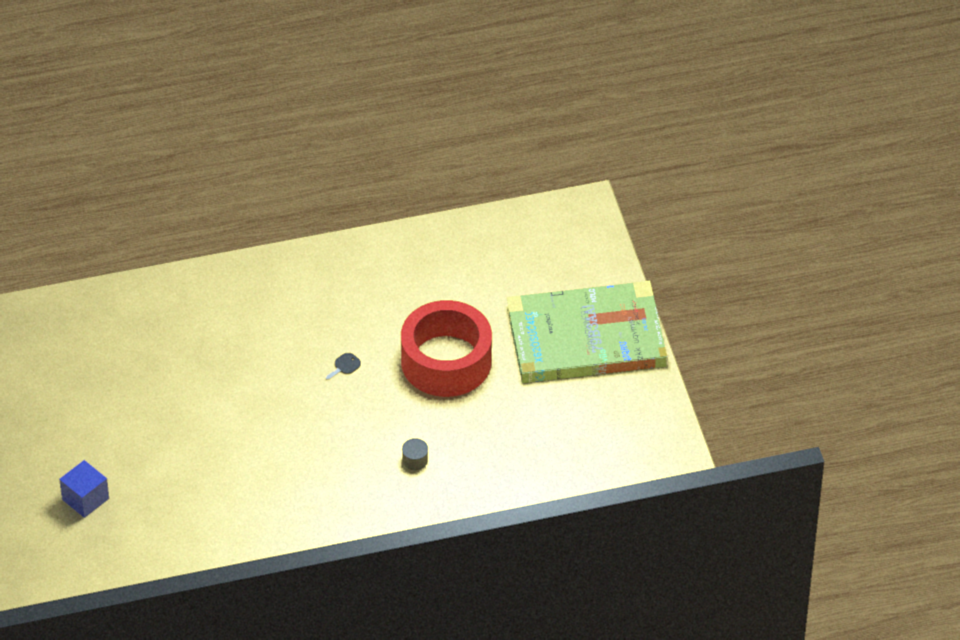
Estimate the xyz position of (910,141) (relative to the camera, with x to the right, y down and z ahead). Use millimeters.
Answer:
(629, -261, 5818)

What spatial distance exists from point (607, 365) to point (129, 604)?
851 millimetres

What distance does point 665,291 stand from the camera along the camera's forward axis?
18.472ft

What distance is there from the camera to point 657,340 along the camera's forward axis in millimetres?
4621

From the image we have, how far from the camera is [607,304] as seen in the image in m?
4.656

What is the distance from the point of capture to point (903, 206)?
5.735 m

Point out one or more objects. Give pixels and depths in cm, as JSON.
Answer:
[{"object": "cylinder", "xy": [415, 454], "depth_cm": 450.9}, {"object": "cube", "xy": [84, 488], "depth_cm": 445.4}]

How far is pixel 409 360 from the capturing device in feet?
15.002

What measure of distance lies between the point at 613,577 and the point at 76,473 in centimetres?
69.1

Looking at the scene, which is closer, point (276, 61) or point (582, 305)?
point (582, 305)

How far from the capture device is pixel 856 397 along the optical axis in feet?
18.066

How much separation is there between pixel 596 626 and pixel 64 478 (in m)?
0.668

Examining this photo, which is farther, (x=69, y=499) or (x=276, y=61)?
(x=276, y=61)

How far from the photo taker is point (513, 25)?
234.96 inches

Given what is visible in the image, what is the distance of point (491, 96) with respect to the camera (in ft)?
19.271

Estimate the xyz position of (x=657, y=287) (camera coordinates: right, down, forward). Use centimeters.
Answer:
(25.1, -4.6, 563.5)

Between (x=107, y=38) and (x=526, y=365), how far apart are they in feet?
5.108

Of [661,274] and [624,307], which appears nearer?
[624,307]
